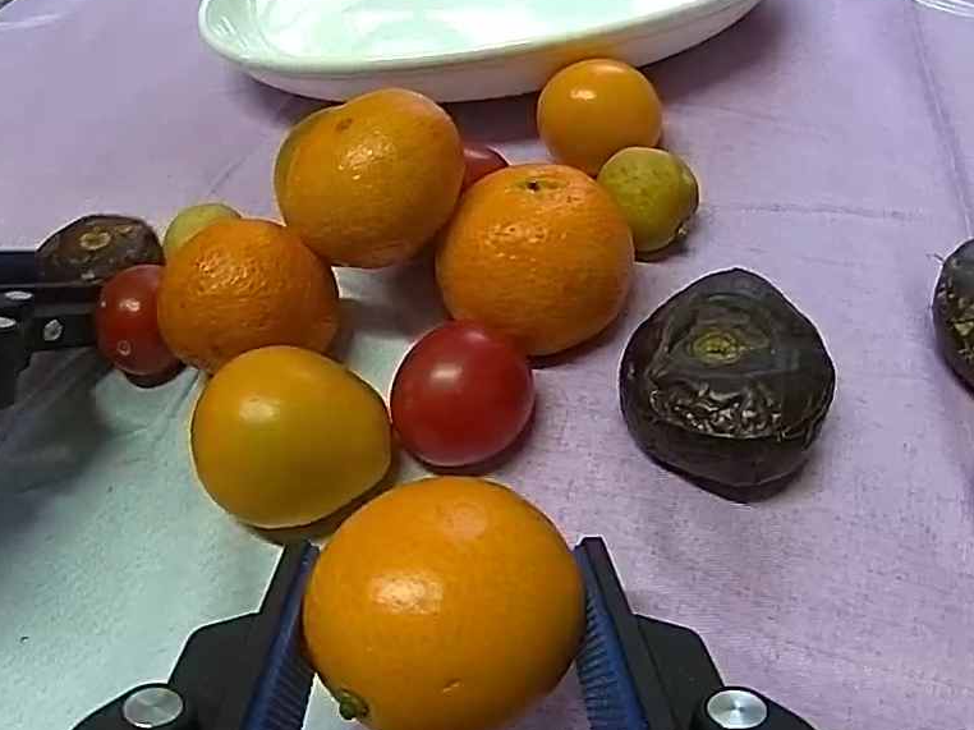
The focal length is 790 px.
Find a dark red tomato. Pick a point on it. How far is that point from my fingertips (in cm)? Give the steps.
Where the fingertips would meet: at (454, 579), depth ~ 12.9 cm
Dark red tomato: at (460, 398), depth ~ 15.7 cm
Ahead = object depth - fingertip depth = 15.7 - 12.9 = 2.8 cm
Right of the fingertips ~ 0.2 cm
Down from the fingertips ~ -2.9 cm
Distance = sqrt(ahead**2 + right**2 + down**2) = sqrt(2.8**2 + 0.2**2 + (-2.9)**2) = 4.0 cm
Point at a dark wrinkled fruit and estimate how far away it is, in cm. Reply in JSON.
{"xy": [724, 375], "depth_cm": 14.5}
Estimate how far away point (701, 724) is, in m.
0.073
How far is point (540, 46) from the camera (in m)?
0.218
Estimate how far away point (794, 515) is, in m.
0.144
